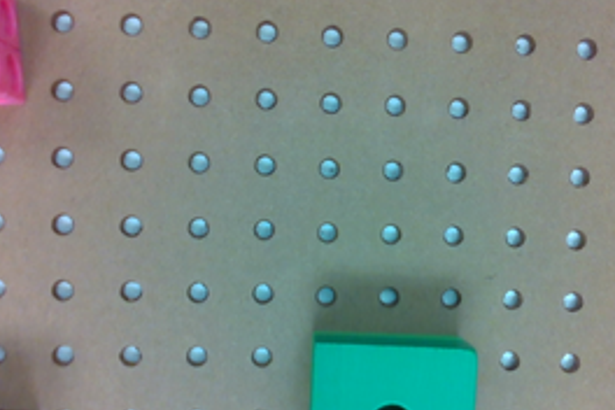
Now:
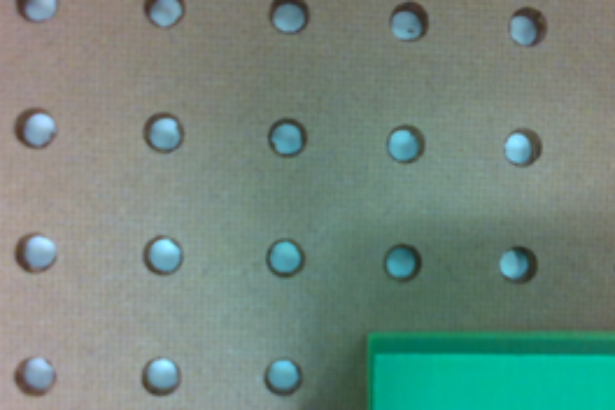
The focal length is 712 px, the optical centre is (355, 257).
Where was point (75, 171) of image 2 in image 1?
[152, 248]
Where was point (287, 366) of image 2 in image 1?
[264, 351]
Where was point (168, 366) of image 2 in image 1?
[200, 351]
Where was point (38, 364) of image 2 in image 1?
[131, 349]
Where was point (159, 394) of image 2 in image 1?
[195, 366]
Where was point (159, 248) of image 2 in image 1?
[195, 288]
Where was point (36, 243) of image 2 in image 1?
[130, 285]
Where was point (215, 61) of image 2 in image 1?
[226, 190]
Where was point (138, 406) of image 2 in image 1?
[184, 372]
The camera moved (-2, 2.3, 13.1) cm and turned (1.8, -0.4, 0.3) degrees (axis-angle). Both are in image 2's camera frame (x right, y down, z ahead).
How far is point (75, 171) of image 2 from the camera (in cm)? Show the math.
Same point in image 1: (152, 248)
Lens distortion: small
Corrected for the turn = (152, 248) rotated by (-1.8, 0.4, -0.3) degrees = (157, 271)
Disparity in y = 271 - 171 = 100 px
Pixels from centre = 271 - 257 = 14 px
Depth = (focal length × move down - pixels from centre × move ahead) / disparity = (712 × 2.3 - 14 × 13.1) / 100 = (1637.6 - 183.4) / 100 = 1454.2 / 100 = 14.5 cm
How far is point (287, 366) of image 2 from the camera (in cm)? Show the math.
Same point in image 1: (264, 351)
Lens distortion: small
Corrected for the turn = (264, 351) rotated by (-1.8, 0.4, -0.3) degrees = (269, 374)
Disparity in x = 269 - 287 = -18 px
Pixels from centre = 269 - 355 = -86 px
Depth = (focal length × move right - pixels from centre × move ahead) / disparity = (712 × (-2) - (-86) × 13.1) / (-18) = (-1424 - (-1126.6)) / (-18) = -297.4 / (-18) = 16.5 cm
